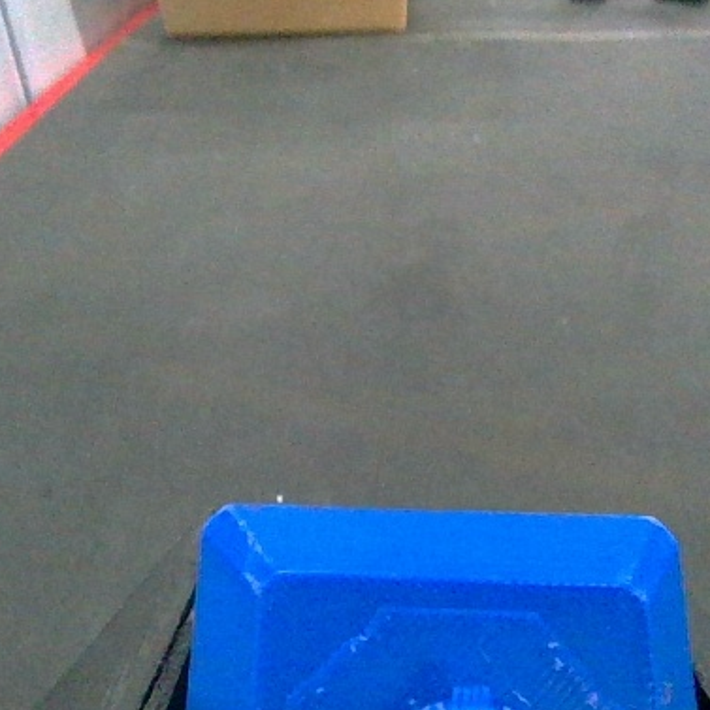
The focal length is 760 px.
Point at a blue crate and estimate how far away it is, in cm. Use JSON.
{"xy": [375, 645], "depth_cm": 6.5}
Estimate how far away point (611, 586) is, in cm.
6.6
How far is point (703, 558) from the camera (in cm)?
42.2
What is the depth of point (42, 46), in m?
1.197
